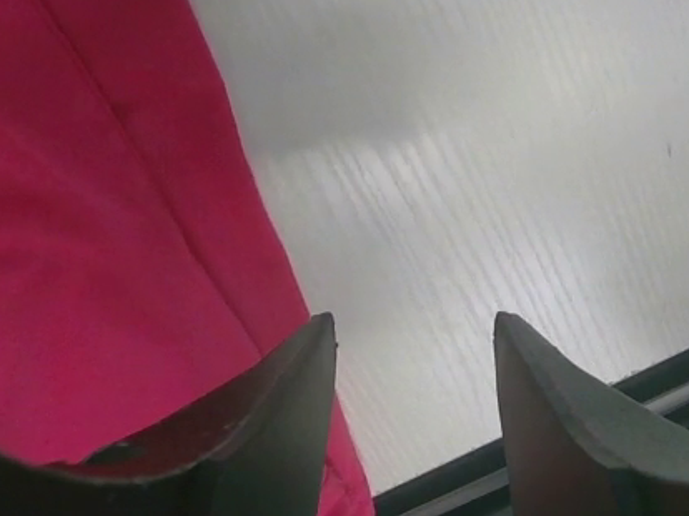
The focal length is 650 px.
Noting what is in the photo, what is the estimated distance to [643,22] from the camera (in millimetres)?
182

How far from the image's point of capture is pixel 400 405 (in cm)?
24.5

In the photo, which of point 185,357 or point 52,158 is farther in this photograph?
point 185,357

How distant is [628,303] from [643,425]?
0.540 ft

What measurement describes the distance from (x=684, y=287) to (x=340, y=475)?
0.15m

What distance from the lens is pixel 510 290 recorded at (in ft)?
0.73

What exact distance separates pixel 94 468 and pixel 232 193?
13.3 cm

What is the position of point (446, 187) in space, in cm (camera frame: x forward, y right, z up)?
(20.3, 3.3, 2.2)

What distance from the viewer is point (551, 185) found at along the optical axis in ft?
0.67

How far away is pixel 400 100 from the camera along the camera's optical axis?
0.619 ft

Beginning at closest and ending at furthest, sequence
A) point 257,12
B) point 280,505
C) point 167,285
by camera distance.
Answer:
point 280,505 → point 257,12 → point 167,285

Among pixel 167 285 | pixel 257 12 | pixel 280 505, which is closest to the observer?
pixel 280 505

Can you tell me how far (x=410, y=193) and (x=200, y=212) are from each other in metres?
0.06

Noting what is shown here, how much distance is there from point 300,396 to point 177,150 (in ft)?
0.34

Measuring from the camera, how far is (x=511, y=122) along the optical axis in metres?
0.19

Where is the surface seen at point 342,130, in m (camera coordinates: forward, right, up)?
(0.192, 0.000, 0.037)

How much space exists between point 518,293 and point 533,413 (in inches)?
5.02

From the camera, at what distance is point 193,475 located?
0.211 ft

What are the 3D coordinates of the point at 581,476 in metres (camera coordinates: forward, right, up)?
(0.072, 0.027, -0.025)

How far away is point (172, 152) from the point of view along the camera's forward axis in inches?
7.35

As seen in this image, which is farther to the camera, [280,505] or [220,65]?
[220,65]

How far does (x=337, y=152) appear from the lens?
0.20m

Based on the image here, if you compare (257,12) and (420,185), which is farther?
(420,185)
